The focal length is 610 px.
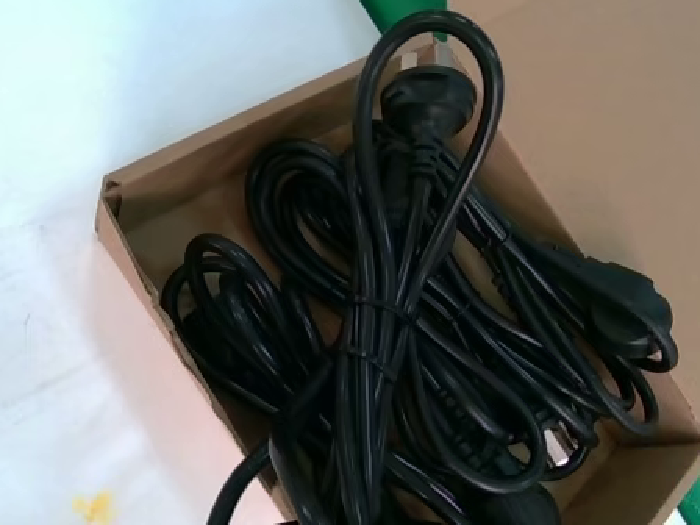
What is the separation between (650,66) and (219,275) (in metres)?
0.258

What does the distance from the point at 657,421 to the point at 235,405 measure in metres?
0.196

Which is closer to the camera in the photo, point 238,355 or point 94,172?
point 238,355

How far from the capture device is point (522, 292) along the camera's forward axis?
289 mm

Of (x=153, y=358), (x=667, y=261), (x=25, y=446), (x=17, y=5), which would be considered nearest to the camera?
(x=25, y=446)

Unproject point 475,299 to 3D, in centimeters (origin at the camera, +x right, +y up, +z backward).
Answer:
(5.8, -1.7, -28.5)

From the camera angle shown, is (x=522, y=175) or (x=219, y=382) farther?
(x=522, y=175)

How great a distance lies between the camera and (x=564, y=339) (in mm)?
281

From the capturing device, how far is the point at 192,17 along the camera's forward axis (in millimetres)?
310

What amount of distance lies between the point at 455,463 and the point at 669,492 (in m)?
0.114

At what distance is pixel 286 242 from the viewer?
26.9cm

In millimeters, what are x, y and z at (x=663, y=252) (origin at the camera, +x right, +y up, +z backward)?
(158, 5, -315)

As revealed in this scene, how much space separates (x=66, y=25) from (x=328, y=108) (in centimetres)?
12.6

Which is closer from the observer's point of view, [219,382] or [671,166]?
[219,382]

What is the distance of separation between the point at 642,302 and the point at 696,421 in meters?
0.079

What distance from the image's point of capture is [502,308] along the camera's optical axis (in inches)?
11.91

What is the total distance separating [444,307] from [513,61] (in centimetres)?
13.2

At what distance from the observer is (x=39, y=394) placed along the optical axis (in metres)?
0.227

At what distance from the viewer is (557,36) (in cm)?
32.7

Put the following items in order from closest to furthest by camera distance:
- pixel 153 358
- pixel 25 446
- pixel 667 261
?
1. pixel 25 446
2. pixel 153 358
3. pixel 667 261

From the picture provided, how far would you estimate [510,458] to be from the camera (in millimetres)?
255

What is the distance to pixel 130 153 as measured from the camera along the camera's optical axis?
0.897ft

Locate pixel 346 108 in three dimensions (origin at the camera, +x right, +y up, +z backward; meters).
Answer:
(-0.002, 0.074, -0.301)
